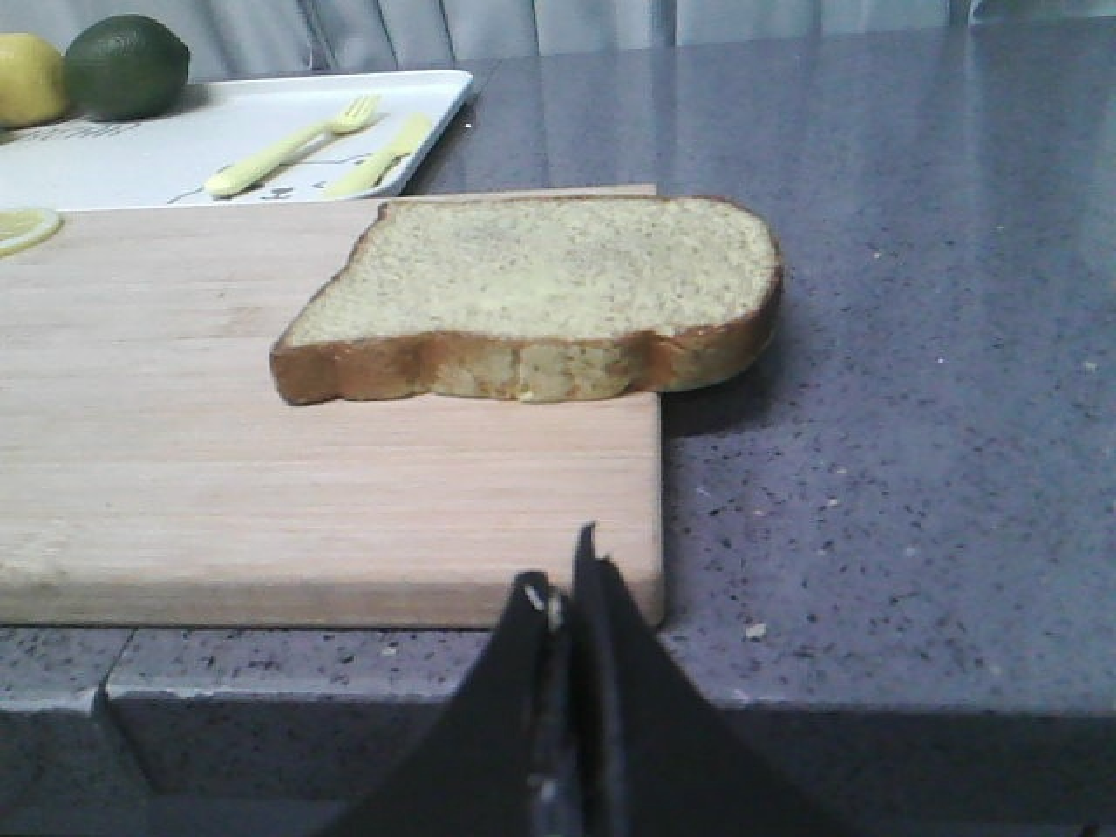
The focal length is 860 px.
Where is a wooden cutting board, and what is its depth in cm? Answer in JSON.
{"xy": [264, 454], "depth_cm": 22.7}
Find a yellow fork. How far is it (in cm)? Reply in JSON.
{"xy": [288, 147], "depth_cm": 49.0}
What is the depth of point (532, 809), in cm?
6.5
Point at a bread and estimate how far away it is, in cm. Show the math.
Location: (543, 288)
Opposite edges: (310, 301), (779, 295)
Span in pixels = sqrt((779 - 310)^2 + (301 - 295)^2) = 469 px
Physical span: about 13.9 cm
Distance = focal length * physical span / span in pixels = 860 * 13.9 / 469 = 25.5 cm
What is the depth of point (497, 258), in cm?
28.1
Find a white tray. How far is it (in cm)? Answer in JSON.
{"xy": [159, 142], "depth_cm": 55.6}
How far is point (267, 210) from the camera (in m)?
0.390
